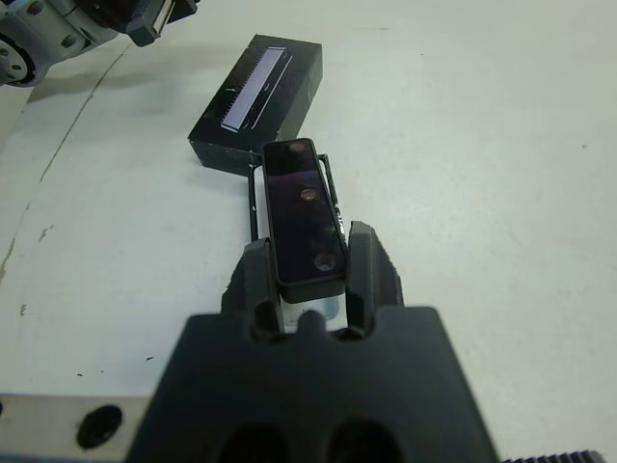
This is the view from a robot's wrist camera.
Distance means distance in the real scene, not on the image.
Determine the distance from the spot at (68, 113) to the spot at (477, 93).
0.319 m

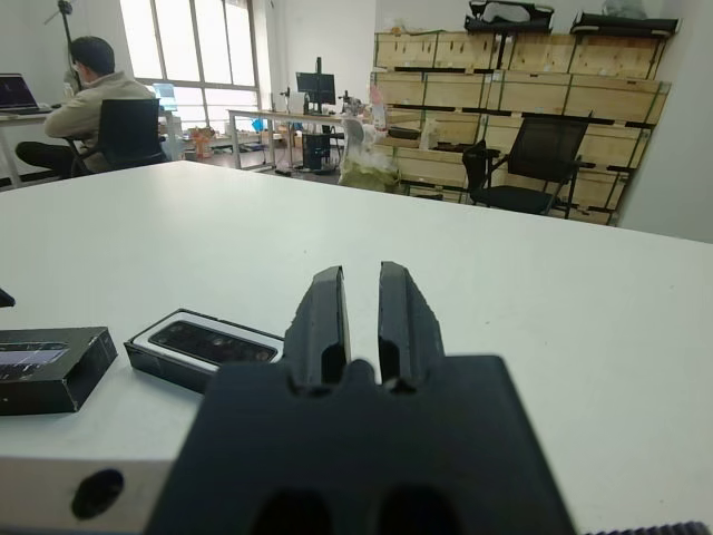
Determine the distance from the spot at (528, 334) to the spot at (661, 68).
2.955 m

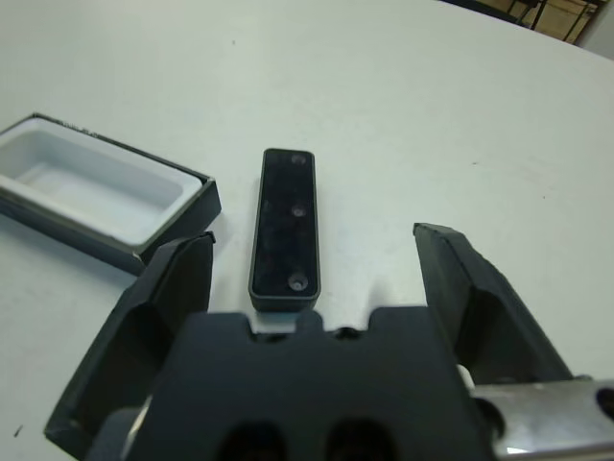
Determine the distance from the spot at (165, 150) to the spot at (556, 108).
0.343 m

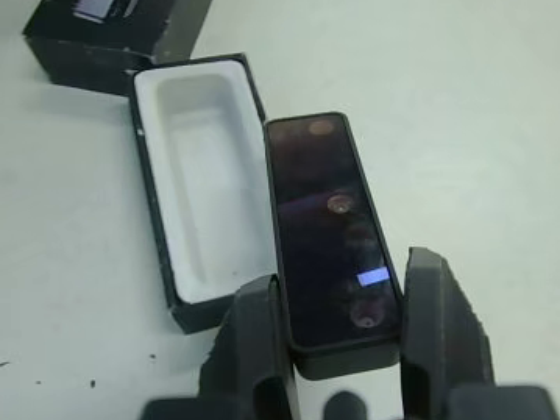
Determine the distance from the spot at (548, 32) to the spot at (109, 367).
0.260 m

